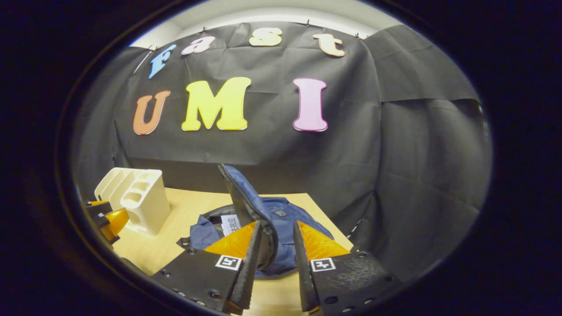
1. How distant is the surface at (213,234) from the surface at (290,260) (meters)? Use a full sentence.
The vector from the surface at (290,260) to the surface at (213,234) has a length of 0.225 m.
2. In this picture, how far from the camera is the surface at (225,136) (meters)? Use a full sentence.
From the viewpoint of this photo, the surface at (225,136) is 0.629 m away.
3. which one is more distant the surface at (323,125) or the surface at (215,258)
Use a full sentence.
When the surface at (323,125) and the surface at (215,258) are compared by camera distance, the farther is the surface at (323,125).
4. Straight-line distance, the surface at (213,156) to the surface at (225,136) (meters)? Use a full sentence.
The actual distance between the surface at (213,156) and the surface at (225,136) is close to 0.124 m.
